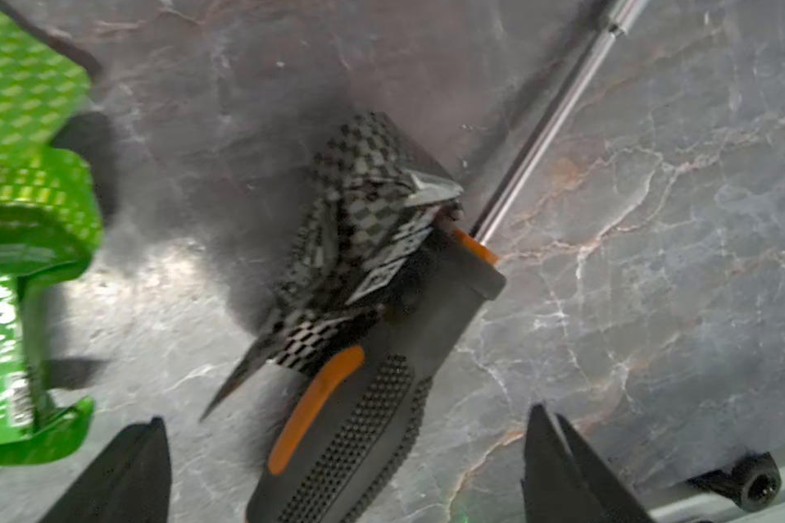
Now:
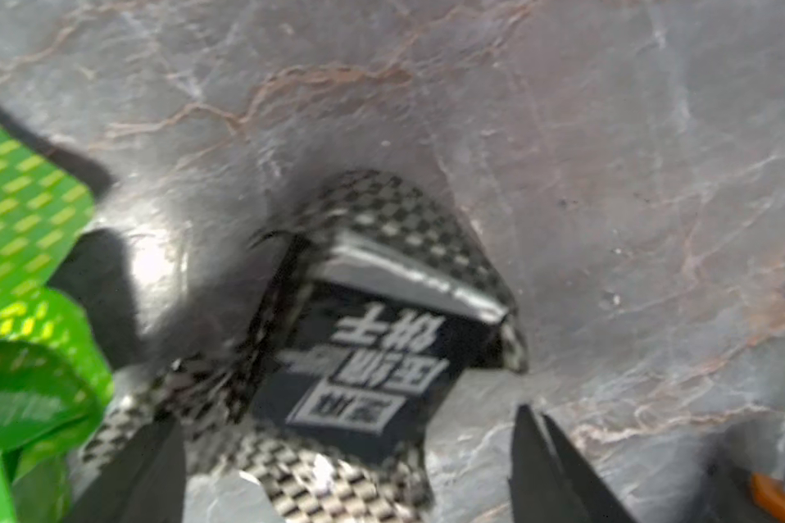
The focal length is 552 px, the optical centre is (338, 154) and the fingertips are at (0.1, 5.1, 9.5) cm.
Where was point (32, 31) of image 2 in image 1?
out of view
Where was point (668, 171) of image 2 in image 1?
[492, 68]
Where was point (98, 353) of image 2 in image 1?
[94, 203]
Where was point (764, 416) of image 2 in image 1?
[566, 250]
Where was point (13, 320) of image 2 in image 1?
[26, 169]
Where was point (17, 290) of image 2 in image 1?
[34, 137]
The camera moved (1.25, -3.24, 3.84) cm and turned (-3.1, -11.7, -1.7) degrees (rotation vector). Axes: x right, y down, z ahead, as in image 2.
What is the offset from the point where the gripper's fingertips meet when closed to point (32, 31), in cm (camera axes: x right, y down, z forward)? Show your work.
Match in image 1: out of view, so can't triangulate
Estimated depth ~ 9.3 cm
Right of the camera ~ -5.2 cm
Down from the camera ~ -1.9 cm
From the fingertips = (right, down, depth) - fingertips = (-5.2, -1.9, 9.3) - (0.1, 5.1, 9.5) = (-5.3, -7.0, -0.2) cm
Between the fingers? no
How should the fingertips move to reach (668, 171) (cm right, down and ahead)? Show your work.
Match in image 1: (492, 68)
Lens distortion: small
With the camera's turn undone = (492, 68) rotated by (3.1, 11.7, 1.7) degrees = (628, 35)
Shift in y = 35 - 171 = -136 px
Pixels from centre = 35 - 154 = -119 px
Depth = (focal length * move down - pixels from centre * move ahead) / shift = (552 * (-3.24) - (-119) * 3.84) / (-136) = (-1788.48 - (-456.96)) / (-136) = -1331.52 / (-136) = 9.8 cm
Right of the camera = (x - centre x) * depth / focal length = (668 - 338) * 9.8 / 552 = 5.9 cm
Down from the camera = (y - centre y) * depth / focal length = (171 - 154) * 9.8 / 552 = 0.3 cm
From the fingertips = (right, down, depth) - fingertips = (5.9, 0.3, 9.8) - (0.1, 5.1, 9.5) = (5.8, -4.8, 0.3) cm
Between the fingers? no
